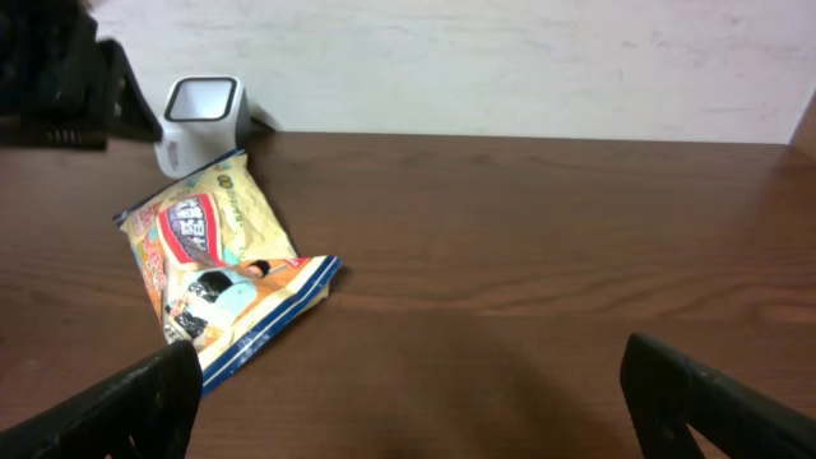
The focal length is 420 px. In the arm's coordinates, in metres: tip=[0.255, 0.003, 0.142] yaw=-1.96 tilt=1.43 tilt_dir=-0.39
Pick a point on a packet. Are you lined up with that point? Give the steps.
Packet: pixel (231, 282)
Going straight down, the gripper lands: below the image
Gap right in the image ≈ -0.116 m
Gap up in the image ≈ 0.148 m
Image right, in the arm's axes = (cos(yaw), sin(yaw)) = (cos(-1.96), sin(-1.96)) = (-0.379, -0.925)
Image up, in the arm's axes = (-sin(yaw), cos(yaw)) = (0.925, -0.379)
Move = gap right · image right + gap up · image up = -0.116 · (-0.379, -0.925) + 0.148 · (0.925, -0.379) = (0.181, 0.051) m
Target = tip + move = (0.255, 0.003) + (0.181, 0.051) = (0.436, 0.054) m
Length of the move = √(0.181² + 0.051²) = 0.188 m
Lined up (within 0.02 m)? 0.188 ≥ 0.02, so no
